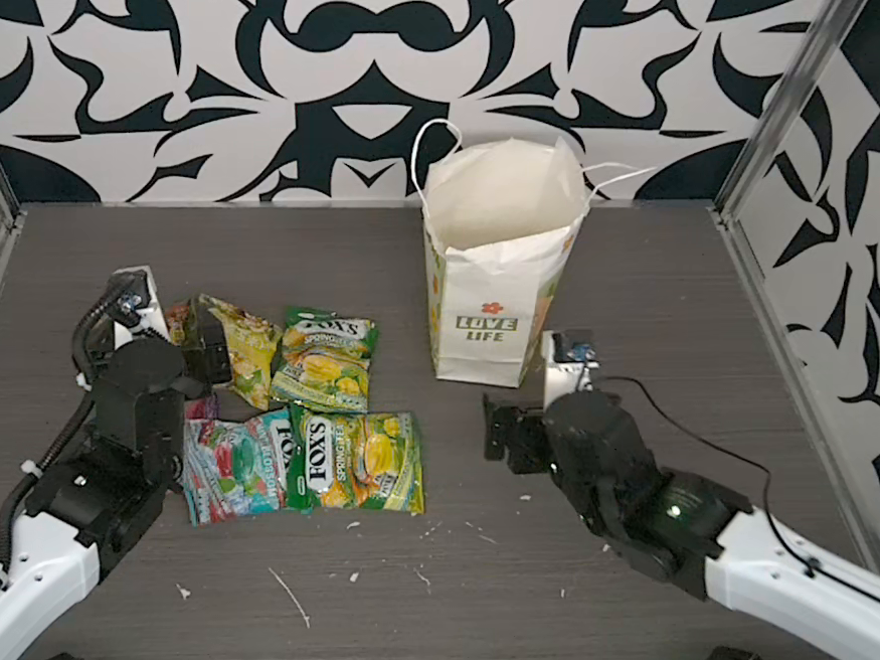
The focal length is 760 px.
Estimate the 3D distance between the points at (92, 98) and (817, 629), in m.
1.050
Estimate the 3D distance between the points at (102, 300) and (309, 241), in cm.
72.3
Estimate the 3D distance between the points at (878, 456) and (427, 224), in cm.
63.7
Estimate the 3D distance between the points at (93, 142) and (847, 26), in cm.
107.2
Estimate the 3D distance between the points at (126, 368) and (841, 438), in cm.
95.5
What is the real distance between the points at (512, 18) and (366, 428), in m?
0.582
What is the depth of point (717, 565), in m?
0.543
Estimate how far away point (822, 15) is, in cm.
100.6
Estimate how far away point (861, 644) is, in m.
0.484
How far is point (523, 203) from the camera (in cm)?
103.4
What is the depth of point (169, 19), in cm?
102.1
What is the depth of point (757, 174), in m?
1.196
